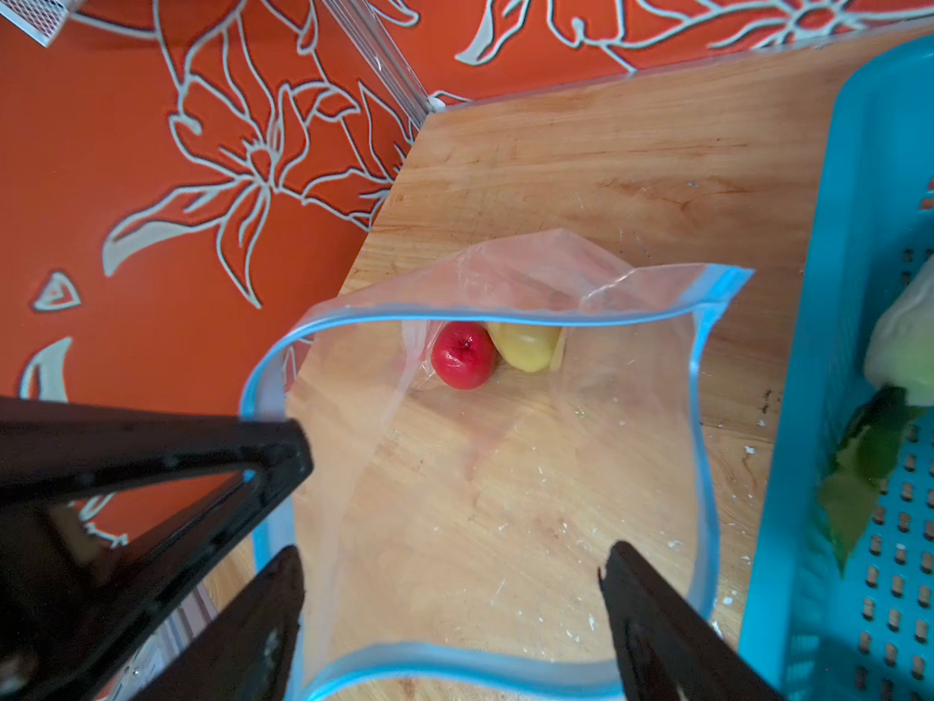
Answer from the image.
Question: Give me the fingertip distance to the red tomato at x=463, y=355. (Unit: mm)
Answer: About 262 mm

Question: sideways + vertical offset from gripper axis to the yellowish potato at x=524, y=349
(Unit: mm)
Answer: Right: 60 mm, then down: 67 mm

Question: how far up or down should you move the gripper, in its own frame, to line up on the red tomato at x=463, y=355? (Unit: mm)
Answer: Down: 85 mm

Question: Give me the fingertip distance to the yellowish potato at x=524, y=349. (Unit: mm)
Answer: About 243 mm

